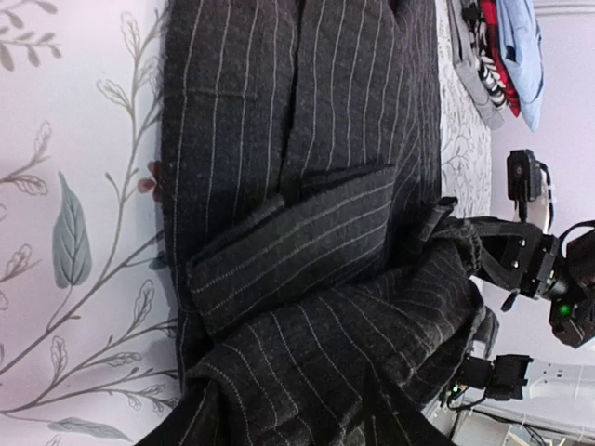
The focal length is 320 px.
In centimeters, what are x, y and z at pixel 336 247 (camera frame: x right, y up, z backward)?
(1.9, -1.3, -14.3)

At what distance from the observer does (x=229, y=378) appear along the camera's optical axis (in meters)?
0.080

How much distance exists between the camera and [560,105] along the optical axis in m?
0.502

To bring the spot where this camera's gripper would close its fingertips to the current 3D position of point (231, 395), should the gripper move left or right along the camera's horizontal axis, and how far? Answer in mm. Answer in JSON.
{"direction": "left", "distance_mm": 18}

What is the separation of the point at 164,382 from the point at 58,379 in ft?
0.139

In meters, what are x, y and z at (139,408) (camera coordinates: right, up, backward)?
(-0.060, -0.074, -0.098)

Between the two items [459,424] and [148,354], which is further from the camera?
[459,424]

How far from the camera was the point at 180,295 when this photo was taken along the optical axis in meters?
0.098

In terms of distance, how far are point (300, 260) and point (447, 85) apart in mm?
321

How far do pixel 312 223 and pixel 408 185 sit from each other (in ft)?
0.351

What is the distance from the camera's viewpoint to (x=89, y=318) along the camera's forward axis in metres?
0.086

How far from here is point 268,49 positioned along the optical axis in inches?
4.42

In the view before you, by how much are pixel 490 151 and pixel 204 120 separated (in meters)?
0.661

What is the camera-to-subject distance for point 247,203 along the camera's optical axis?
4.46 inches

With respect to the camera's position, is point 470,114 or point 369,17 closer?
point 369,17

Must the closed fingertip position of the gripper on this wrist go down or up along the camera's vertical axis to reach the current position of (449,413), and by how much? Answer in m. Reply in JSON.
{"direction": "down", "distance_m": 0.412}

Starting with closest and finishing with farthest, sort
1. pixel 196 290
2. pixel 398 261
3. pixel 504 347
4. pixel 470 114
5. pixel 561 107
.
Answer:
pixel 196 290, pixel 398 261, pixel 470 114, pixel 561 107, pixel 504 347

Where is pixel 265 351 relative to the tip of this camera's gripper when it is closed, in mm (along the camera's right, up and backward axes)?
(-10, 9, -2)

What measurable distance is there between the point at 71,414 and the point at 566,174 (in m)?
0.817

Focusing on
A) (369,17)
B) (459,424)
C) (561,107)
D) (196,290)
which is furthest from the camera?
(459,424)

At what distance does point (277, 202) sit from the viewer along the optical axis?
10.9 cm

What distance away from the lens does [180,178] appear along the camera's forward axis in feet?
0.313

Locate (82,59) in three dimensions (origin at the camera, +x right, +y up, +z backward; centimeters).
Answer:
(-6.7, 5.0, -7.6)

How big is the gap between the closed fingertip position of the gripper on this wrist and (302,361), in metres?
0.007

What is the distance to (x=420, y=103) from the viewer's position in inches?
9.09

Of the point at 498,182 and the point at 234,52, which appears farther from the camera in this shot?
the point at 498,182

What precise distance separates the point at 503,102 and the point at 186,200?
591mm
